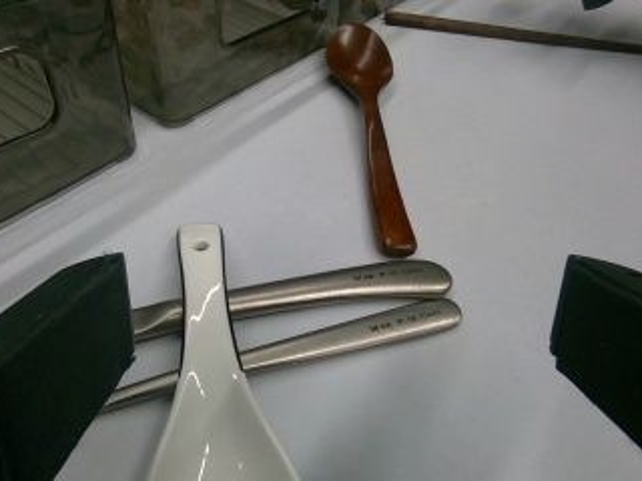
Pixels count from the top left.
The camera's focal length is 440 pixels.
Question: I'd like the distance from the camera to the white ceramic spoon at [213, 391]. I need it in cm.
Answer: Approximately 12.4 centimetres.

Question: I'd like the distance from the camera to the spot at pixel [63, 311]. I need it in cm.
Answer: Approximately 6.3 centimetres.

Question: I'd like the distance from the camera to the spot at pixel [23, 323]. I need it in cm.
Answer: Approximately 5.9 centimetres.

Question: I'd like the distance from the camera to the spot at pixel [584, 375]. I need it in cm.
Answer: Approximately 8.1 centimetres.

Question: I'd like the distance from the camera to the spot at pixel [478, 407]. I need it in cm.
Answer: Approximately 14.7 centimetres.

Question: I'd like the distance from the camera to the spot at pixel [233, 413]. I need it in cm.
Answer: Approximately 12.3 centimetres.

